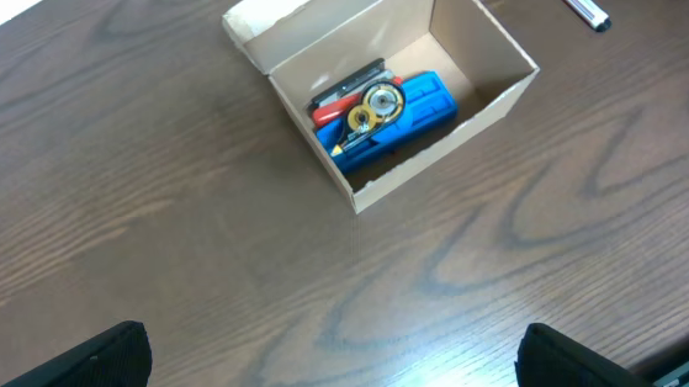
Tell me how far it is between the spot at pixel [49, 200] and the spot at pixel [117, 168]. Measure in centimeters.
9.2 cm
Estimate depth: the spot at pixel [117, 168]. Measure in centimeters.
46.3 cm
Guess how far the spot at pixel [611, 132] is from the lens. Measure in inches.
16.6 in
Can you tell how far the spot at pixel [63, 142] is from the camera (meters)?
0.477 m
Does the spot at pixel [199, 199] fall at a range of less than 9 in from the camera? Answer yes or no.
no
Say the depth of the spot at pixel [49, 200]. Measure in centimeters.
46.2 cm
